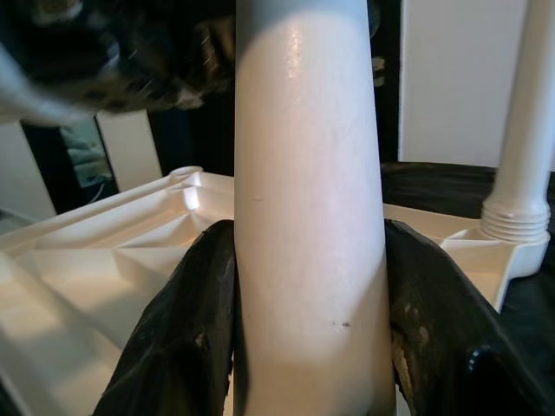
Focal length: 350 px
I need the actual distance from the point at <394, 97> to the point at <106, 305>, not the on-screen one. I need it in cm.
58.0 cm
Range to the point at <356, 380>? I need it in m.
0.067 m
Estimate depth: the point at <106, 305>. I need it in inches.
10.8 in
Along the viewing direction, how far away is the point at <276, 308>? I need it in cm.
6.9 cm
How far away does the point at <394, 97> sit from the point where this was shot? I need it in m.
0.645 m
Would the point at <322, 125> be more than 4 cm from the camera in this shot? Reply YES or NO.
YES
